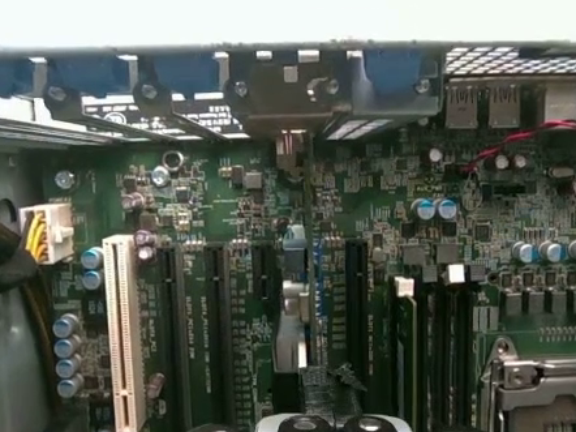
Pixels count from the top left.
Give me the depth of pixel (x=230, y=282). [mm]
230 mm
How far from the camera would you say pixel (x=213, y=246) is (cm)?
22.6 cm
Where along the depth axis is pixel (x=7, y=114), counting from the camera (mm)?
123 mm
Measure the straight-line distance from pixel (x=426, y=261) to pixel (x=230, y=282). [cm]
8.8 cm
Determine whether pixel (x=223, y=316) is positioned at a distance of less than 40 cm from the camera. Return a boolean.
true
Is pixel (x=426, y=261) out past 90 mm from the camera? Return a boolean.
true
